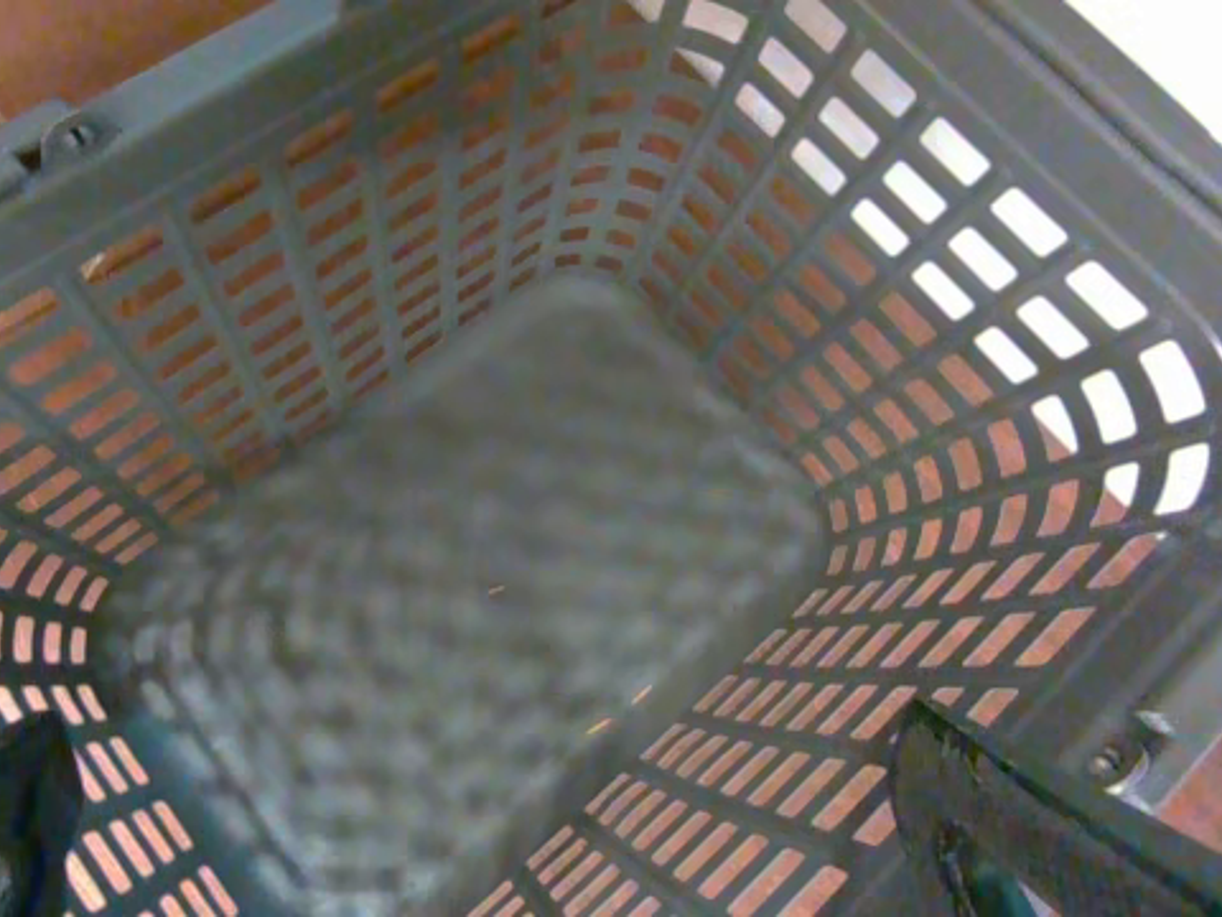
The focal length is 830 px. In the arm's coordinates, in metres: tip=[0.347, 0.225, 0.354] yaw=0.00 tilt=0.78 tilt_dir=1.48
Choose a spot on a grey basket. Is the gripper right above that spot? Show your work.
Grey basket: at (943, 250)
Going straight down, the gripper lands at: (424, 741)
Gap right in the image ≈ 0.184 m
Gap up in the image ≈ 0.175 m
Image right, in the arm's axes = (cos(yaw), sin(yaw)) = (cos(0.00), sin(0.00)) = (1.000, 0.000)
Image up, in the arm's axes = (-sin(yaw), cos(yaw)) = (0.000, 1.000)
Move = gap right · image right + gap up · image up = 0.184 · (1.000, 0.000) + 0.175 · (0.000, 1.000) = (0.184, 0.175) m
New position = tip + move = (0.347, 0.225) + (0.184, 0.175) = (0.531, 0.400) m
Length of the move = √(0.184² + 0.175²) = 0.254 m
Lined up (within 0.02 m)? 0.254 ≥ 0.02, so no
